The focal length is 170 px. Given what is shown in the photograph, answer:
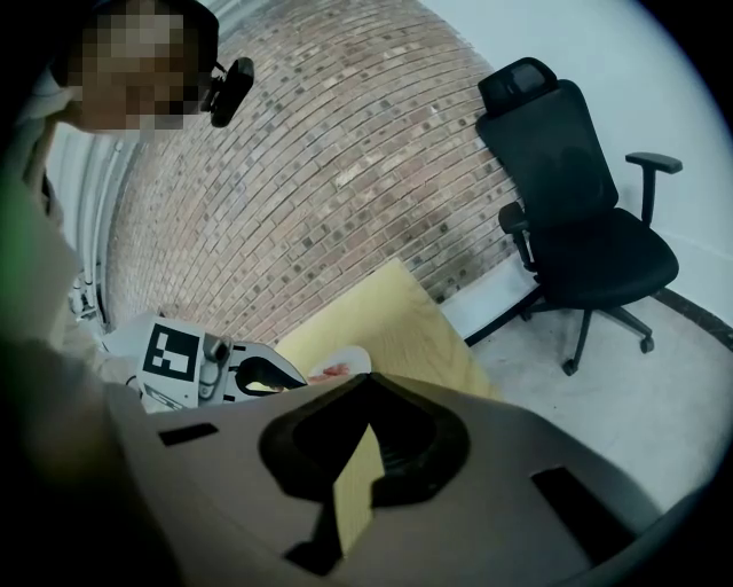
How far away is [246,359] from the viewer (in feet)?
0.601

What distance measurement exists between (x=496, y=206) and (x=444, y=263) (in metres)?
0.386

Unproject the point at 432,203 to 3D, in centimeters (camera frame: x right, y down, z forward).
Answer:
(27.9, -36.7, 68.7)

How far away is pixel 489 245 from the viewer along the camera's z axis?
0.751 metres

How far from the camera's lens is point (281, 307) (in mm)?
864

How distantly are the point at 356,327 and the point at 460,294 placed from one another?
710 millimetres

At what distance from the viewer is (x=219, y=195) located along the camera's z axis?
0.637 m

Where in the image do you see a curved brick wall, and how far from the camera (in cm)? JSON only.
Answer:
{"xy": [343, 150], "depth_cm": 60.4}

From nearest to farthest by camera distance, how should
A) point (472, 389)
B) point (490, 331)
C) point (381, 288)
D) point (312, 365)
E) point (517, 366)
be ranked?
point (472, 389) → point (312, 365) → point (381, 288) → point (517, 366) → point (490, 331)

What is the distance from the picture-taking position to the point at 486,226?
71.7 cm

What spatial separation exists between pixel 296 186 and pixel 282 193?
2.78 inches

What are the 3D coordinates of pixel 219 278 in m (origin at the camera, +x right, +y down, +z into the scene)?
(-0.838, -0.053, 0.794)

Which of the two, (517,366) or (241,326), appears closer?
(517,366)

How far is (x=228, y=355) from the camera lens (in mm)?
171

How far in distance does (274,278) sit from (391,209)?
0.646m

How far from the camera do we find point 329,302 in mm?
855

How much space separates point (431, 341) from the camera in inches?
7.36

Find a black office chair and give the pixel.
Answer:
[577,218]

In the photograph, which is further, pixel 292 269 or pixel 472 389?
pixel 292 269
